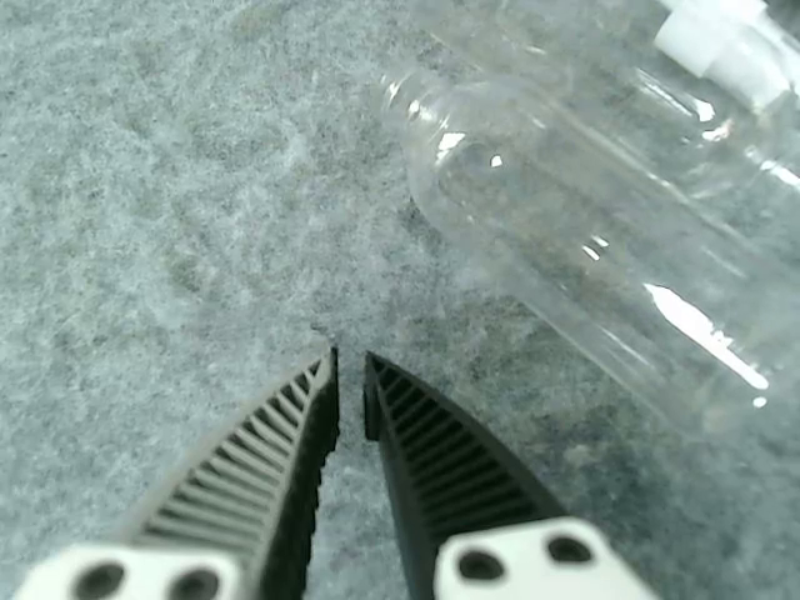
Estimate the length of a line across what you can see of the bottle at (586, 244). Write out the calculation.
True size ≈ 4.7 cm
Edges: (535, 311), (644, 170)
Size in the image = sqrt((644 - 535)^2 + (311 - 170)^2) = 178 px
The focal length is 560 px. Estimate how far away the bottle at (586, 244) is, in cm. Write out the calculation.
Depth = focal length * true size / size in the image = 560 * 4.7 / 178 = 14.8 cm
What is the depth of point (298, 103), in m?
0.165
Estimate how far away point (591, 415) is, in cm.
13.7
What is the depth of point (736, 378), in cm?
13.4
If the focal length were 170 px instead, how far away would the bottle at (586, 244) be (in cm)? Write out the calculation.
Depth = focal length * true size / size in the image = 170 * 4.7 / 178 = 4.5 cm
